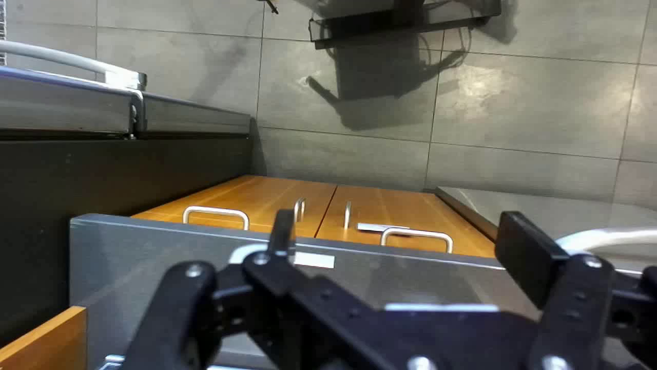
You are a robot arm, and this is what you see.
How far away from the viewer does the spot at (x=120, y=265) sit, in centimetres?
48.9 cm.

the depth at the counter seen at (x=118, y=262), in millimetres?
489 mm.

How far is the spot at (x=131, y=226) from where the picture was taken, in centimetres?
48.2 cm.

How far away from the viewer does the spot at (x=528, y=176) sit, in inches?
48.2 in.

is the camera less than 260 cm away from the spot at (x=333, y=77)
Yes.

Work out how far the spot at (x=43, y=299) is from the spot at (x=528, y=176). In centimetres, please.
126.6 cm.

